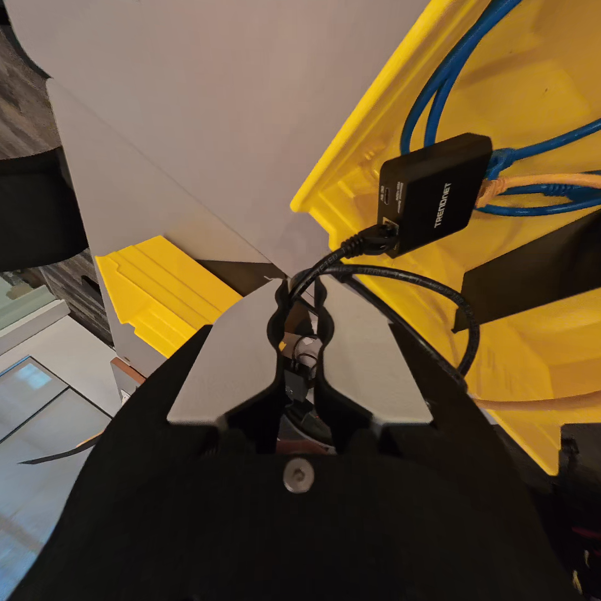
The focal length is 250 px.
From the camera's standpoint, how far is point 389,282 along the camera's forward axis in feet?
0.558

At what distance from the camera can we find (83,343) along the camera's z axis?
13.107ft

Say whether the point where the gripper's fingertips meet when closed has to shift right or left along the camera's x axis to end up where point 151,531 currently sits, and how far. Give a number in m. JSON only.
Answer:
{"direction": "left", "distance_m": 0.025}

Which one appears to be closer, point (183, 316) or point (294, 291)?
point (294, 291)

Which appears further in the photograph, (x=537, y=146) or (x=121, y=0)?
(x=121, y=0)

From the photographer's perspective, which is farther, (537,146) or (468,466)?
(537,146)

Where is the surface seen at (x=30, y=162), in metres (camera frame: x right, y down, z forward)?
(-0.623, -0.318, 0.581)

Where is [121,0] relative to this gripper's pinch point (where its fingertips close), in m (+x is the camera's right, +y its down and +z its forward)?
(-0.157, -0.252, 0.078)

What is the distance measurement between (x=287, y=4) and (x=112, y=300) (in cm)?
47.4

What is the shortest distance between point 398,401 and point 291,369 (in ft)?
1.398

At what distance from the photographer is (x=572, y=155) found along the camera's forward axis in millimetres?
155

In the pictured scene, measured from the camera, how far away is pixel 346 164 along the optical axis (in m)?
0.155

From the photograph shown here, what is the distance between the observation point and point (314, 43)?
18.0 cm

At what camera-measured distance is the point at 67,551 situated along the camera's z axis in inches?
1.70

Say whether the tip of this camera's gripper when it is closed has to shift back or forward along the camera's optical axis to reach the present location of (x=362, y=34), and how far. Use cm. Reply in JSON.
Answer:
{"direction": "forward", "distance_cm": 2.4}

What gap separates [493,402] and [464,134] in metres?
0.172

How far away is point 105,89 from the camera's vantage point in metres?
0.288

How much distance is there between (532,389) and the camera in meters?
0.215

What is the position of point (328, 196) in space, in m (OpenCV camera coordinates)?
(0.019, -0.069, 0.168)

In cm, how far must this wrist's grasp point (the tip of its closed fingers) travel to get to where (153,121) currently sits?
29.1

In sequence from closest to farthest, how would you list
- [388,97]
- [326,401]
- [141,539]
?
[141,539], [326,401], [388,97]

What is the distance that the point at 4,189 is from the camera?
0.590m

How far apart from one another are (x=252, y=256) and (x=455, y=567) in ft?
1.153

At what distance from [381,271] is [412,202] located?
1.45 inches

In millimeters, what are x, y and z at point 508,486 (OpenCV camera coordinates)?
(42, 37, 51)

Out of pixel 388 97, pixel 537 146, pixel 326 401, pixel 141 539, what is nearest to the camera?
pixel 141 539

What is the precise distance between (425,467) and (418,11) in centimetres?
23.2
